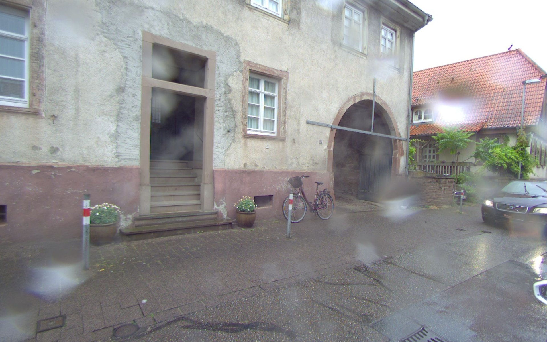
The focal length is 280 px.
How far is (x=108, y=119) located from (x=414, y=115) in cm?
2140

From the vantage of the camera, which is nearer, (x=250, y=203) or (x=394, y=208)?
(x=250, y=203)

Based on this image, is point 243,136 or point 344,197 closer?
point 243,136

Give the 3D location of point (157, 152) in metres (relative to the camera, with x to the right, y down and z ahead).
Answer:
(-3.06, -0.53, 7.28)

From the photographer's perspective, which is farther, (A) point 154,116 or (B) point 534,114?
(B) point 534,114

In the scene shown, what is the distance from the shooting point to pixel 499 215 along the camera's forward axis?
8.41 m

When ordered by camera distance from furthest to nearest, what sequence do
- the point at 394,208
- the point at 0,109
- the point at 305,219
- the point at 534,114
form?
the point at 534,114 > the point at 394,208 > the point at 305,219 > the point at 0,109

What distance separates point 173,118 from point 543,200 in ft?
34.1

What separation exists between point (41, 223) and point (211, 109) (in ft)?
11.7

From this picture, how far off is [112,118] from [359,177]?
9640mm

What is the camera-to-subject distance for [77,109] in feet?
15.5

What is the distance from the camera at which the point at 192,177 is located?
7059 mm

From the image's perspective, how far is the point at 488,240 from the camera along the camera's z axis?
8.35 meters

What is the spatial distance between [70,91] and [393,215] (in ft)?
28.3

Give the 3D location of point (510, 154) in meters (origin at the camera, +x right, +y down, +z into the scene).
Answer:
(12.25, -0.91, 14.65)

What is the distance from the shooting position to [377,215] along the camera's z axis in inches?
338

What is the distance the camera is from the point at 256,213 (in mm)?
6889

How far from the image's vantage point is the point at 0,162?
4.14 m

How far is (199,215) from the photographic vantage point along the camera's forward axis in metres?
5.98

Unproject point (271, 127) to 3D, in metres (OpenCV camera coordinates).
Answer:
(-0.11, -1.16, 7.47)

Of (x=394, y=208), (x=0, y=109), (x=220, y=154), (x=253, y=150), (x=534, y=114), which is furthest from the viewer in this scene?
(x=534, y=114)

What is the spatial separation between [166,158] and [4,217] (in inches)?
135

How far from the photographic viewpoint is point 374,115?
1171 centimetres
